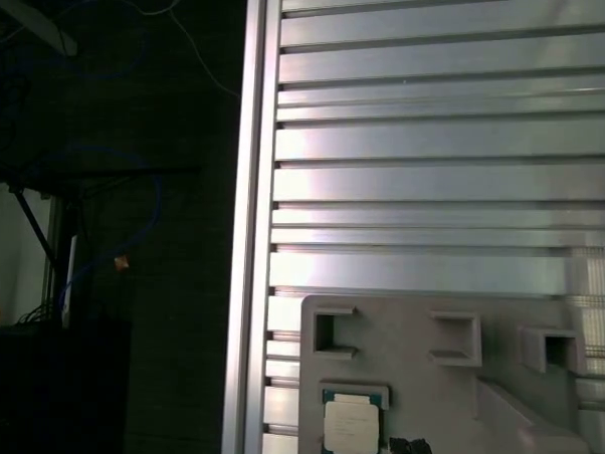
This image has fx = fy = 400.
The spot at 153,100 or the spot at 321,119, which one's closer?
Options: the spot at 153,100 | the spot at 321,119
Answer: the spot at 321,119
Estimate the distance from the camera to the spot at 312,49.
Options: 14.6 in | 7.2 in | 1.8 in | 3.6 in
Answer: 14.6 in
Quick check: how far is the spot at 153,100 from the spot at 238,288?
Options: 75.0 in | 25.0 in | 43.3 in
Answer: 43.3 in
Which of the spot at 566,11 and the spot at 146,33 is the camera farther from?
Options: the spot at 566,11 | the spot at 146,33
Answer: the spot at 146,33
